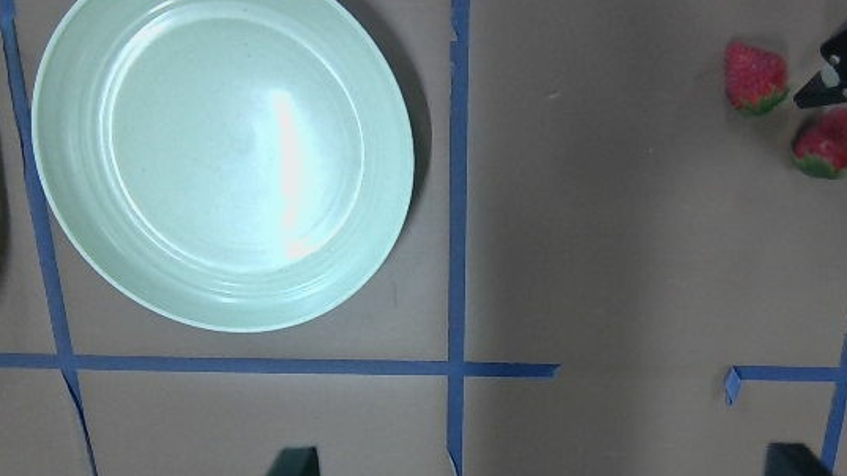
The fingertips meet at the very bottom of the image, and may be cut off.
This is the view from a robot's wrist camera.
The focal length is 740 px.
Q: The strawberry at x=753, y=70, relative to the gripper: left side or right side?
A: right
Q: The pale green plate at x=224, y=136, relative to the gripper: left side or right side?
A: left
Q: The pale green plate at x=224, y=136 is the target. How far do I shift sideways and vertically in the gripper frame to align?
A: left by 0.160m; up by 0.067m
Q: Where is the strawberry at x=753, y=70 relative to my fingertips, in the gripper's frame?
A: right by 0.117m; up by 0.100m; forward by 0.240m
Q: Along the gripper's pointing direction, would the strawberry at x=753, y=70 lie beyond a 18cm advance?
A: yes
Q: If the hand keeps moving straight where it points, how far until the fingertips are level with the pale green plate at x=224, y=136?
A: 0.257m
